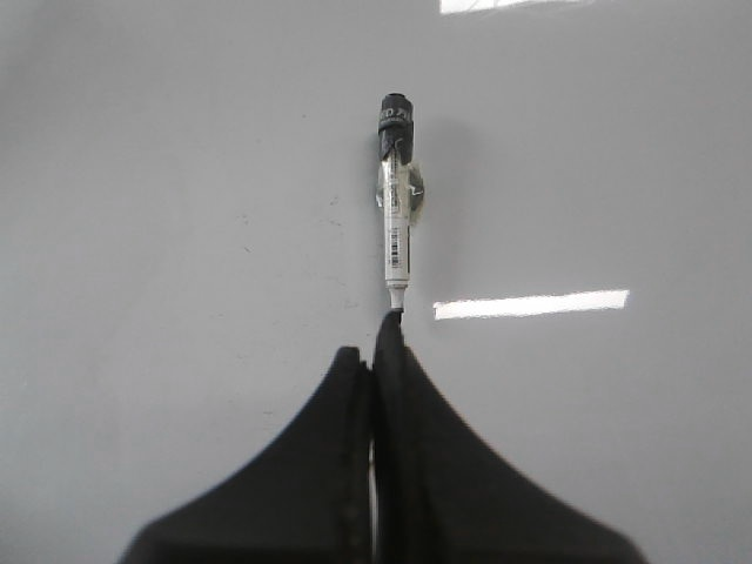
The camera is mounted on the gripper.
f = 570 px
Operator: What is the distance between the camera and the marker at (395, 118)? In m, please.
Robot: 0.337 m
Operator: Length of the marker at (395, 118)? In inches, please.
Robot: 5.0 in
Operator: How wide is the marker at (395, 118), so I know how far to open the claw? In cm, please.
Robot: 1.9 cm
